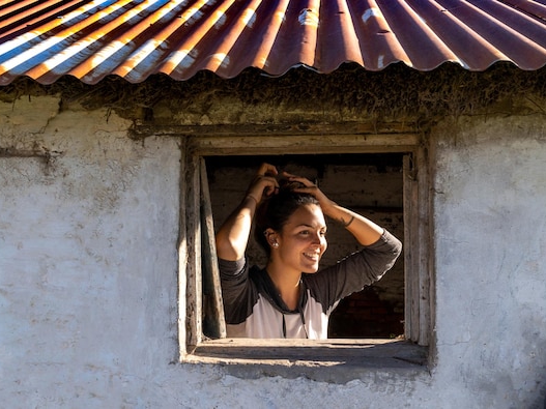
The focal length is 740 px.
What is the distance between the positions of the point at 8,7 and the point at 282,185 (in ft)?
5.93

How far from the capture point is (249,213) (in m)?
4.13

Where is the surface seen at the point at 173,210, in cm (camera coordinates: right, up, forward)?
(-46, -3, 341)

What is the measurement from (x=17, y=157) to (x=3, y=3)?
1.03 meters

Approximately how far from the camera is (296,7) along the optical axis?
3.66 metres

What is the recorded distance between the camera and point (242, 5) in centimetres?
376

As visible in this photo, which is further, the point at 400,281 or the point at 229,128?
the point at 400,281

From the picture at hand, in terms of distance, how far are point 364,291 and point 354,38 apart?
4728 mm

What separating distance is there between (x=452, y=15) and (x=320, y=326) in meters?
1.94

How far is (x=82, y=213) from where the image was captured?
3.44 metres

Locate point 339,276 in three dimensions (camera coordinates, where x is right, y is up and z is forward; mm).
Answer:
(413, -452, 4596)

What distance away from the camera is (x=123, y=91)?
10.5 feet

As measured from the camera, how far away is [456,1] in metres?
3.63

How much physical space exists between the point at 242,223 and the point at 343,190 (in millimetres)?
3280

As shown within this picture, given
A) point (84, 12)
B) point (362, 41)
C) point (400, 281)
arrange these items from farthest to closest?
point (400, 281), point (84, 12), point (362, 41)

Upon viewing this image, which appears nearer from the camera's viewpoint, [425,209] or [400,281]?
[425,209]

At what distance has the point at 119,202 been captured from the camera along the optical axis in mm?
3434

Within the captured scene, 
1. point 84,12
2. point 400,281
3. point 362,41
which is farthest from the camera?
point 400,281

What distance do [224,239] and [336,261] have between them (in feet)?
11.4

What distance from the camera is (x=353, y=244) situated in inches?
289

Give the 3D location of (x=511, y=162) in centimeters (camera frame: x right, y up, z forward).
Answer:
(107, 19, 333)

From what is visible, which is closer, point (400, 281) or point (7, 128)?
point (7, 128)

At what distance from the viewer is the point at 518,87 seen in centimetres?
305
